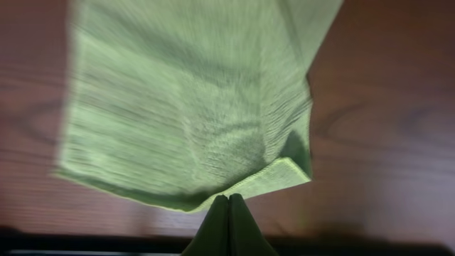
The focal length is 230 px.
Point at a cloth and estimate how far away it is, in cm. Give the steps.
Position in the image: (185, 107)
Opposite edges: (67, 106), (311, 106)
Size in pixels = 311 - 67 = 244 px
Real size ~ 26.8 cm
Depth = focal length * real size / size in pixels = 230 * 26.8 / 244 = 25.3 cm
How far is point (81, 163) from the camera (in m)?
0.275
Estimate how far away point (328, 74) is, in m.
0.240
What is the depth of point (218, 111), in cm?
25.3
